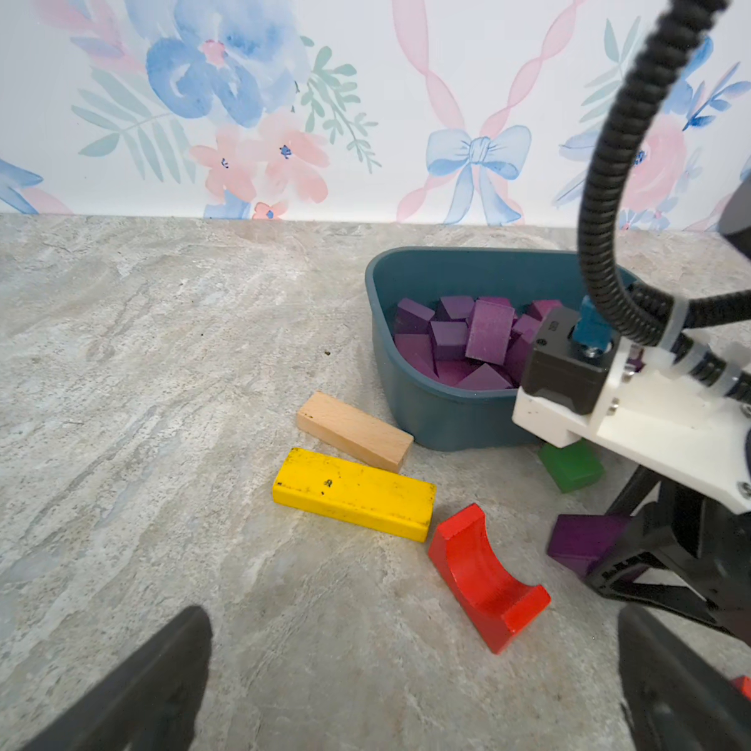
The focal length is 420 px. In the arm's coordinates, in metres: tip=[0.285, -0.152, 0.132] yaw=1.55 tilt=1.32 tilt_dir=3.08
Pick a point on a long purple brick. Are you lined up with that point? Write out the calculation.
Long purple brick: pixel (493, 316)
Where the gripper would land if lowered straight down: (373, 744)
Error right in the image ~ 0.066 m
Error up in the image ~ 0.222 m
Image right, in the arm's axes = (cos(yaw), sin(yaw)) = (cos(1.55), sin(1.55)) = (0.021, 1.000)
Image up, in the arm's axes = (-sin(yaw), cos(yaw)) = (-1.000, 0.021)
Move = error right * image right + error up * image up = 0.066 * (0.021, 1.000) + 0.222 * (-1.000, 0.021) = (-0.221, 0.071) m
Goal = tip + move = (0.285, -0.152) + (-0.221, 0.071) = (0.064, -0.081) m
Length of the move = sqrt((-0.221)**2 + 0.071**2) = 0.232 m
Lined up (within 0.02 m)? 0.232 >= 0.02, so no
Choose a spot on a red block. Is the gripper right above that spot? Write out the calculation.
Red block: pixel (501, 603)
Where the gripper would land if lowered straight down: (373, 744)
Error right in the image ~ 0.056 m
Error up in the image ~ 0.047 m
Image right, in the arm's axes = (cos(yaw), sin(yaw)) = (cos(1.55), sin(1.55)) = (0.021, 1.000)
Image up, in the arm's axes = (-sin(yaw), cos(yaw)) = (-1.000, 0.021)
Move = error right * image right + error up * image up = 0.056 * (0.021, 1.000) + 0.047 * (-1.000, 0.021) = (-0.046, 0.057) m
Goal = tip + move = (0.285, -0.152) + (-0.046, 0.057) = (0.239, -0.095) m
Length of the move = sqrt((-0.046)**2 + 0.057**2) = 0.073 m
Lined up (within 0.02 m)? 0.073 >= 0.02, so no
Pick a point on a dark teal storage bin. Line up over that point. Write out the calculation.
Dark teal storage bin: pixel (451, 418)
Where the gripper would land if lowered straight down: (373, 744)
Error right in the image ~ 0.032 m
Error up in the image ~ 0.135 m
Image right, in the arm's axes = (cos(yaw), sin(yaw)) = (cos(1.55), sin(1.55)) = (0.021, 1.000)
Image up, in the arm's axes = (-sin(yaw), cos(yaw)) = (-1.000, 0.021)
Move = error right * image right + error up * image up = 0.032 * (0.021, 1.000) + 0.135 * (-1.000, 0.021) = (-0.134, 0.035) m
Goal = tip + move = (0.285, -0.152) + (-0.134, 0.035) = (0.151, -0.117) m
Length of the move = sqrt((-0.134)**2 + 0.035**2) = 0.138 m
Already lined up (within 0.02 m)? 0.138 >= 0.02, so no
